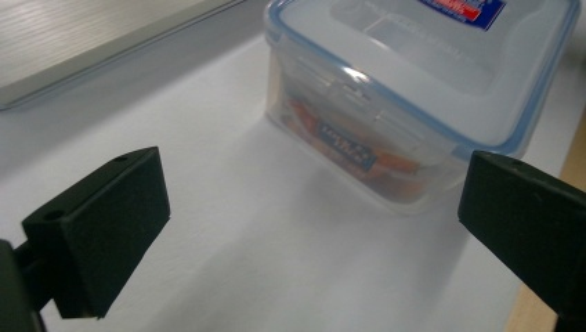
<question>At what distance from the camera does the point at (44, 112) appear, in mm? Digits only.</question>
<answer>167</answer>
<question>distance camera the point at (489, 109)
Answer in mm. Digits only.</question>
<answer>119</answer>
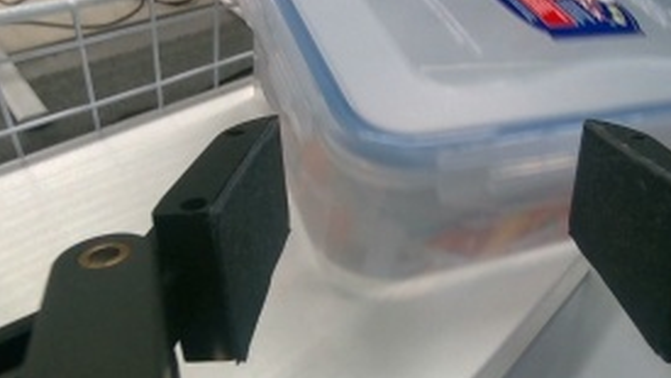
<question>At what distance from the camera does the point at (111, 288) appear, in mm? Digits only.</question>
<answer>73</answer>
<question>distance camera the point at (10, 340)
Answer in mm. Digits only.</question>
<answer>76</answer>
